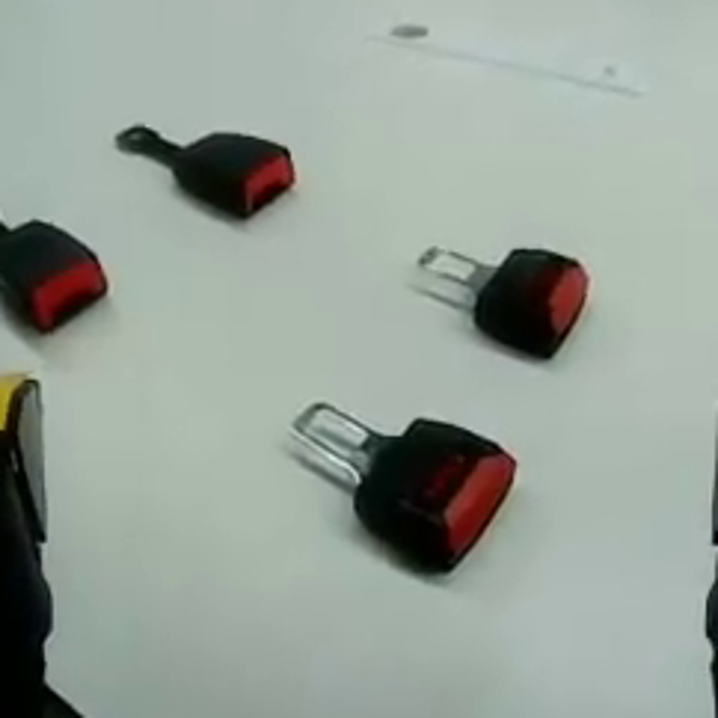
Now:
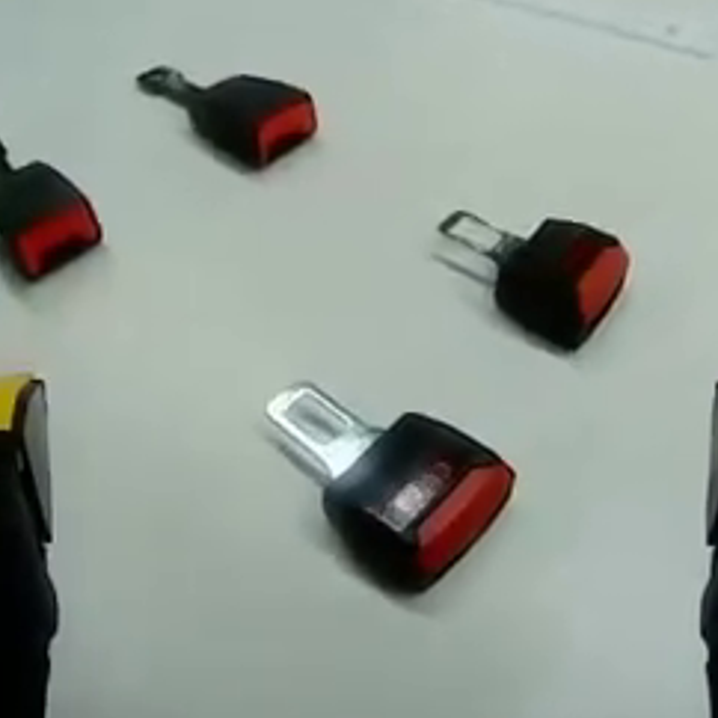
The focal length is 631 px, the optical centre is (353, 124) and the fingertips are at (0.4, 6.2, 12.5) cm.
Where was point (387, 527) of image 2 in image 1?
[417, 514]
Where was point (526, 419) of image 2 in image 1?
[516, 420]
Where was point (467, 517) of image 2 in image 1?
[481, 502]
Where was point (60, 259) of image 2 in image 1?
[70, 312]
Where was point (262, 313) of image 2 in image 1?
[267, 347]
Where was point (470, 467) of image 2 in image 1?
[480, 457]
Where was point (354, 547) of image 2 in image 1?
[383, 537]
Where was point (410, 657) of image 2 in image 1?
[446, 627]
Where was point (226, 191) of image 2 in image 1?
[215, 241]
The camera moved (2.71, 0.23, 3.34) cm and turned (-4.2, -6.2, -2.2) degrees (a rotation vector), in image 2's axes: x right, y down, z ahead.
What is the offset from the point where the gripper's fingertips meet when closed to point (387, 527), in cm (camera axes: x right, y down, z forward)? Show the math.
In image 1: (417, 514)
Lens distortion: large, but it has little effect on this depth
Without the rotation = (417, 514) rotated by (4.2, 6.2, 2.2) degrees = (469, 461)
Parallax in x = 469 - 387 = 82 px
Pixels from centre = 469 - 353 = 116 px
Depth = (focal length * move right - pixels from centre * move ahead) / parallax = (631 * 2.71 - 116 * 3.34) / 82 = (1710.01 - 387.44) / 82 = 1322.57 / 82 = 16.1 cm
Right of the camera ~ 1.0 cm
Down from the camera ~ 12.1 cm
From the fingertips = (right, down, depth) - fingertips = (1.0, 12.1, 16.1) - (0.4, 6.2, 12.5) = (0.6, 5.9, 3.6) cm
Between the fingers? no
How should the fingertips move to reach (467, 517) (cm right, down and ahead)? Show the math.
In image 1: (481, 502)
Lens distortion: large, but it has little effect on this depth
Without the rotation = (481, 502) rotated by (4.2, 6.2, 2.2) degrees = (533, 456)
Parallax in x = 533 - 467 = 66 px
Pixels from centre = 533 - 353 = 180 px
Depth = (focal length * move right - pixels from centre * move ahead) / parallax = (631 * 2.71 - 180 * 3.34) / 66 = (1710.01 - 601.2) / 66 = 1108.81 / 66 = 16.8 cm
Right of the camera ~ 3.6 cm
Down from the camera ~ 12.4 cm
From the fingertips = (right, down, depth) - fingertips = (3.6, 12.4, 16.8) - (0.4, 6.2, 12.5) = (3.2, 6.2, 4.3) cm
Between the fingers? no
